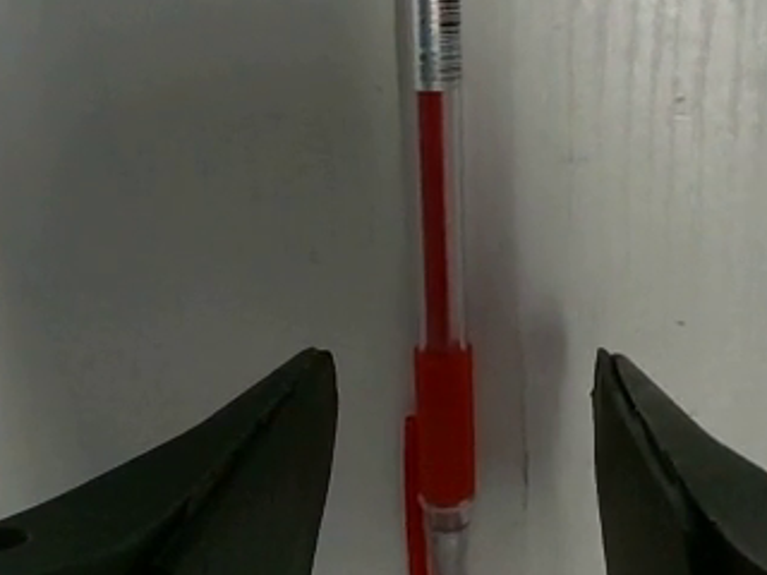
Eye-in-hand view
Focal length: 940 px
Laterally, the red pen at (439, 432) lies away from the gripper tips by 0.005 metres to the left.
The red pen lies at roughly 0.170 metres from the camera.
